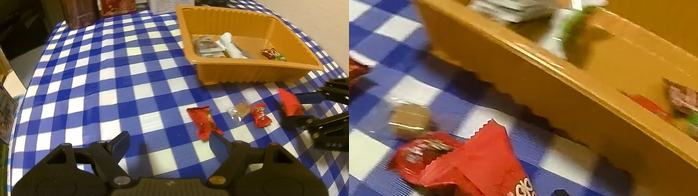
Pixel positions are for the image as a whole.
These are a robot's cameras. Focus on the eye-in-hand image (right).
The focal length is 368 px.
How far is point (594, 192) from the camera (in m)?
0.193
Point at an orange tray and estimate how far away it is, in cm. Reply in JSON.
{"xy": [597, 124], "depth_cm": 18.8}
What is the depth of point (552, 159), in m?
0.208
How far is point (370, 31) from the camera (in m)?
0.279
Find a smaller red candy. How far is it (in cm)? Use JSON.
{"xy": [420, 153], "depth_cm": 18.7}
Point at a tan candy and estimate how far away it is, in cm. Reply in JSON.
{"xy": [410, 117], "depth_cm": 21.0}
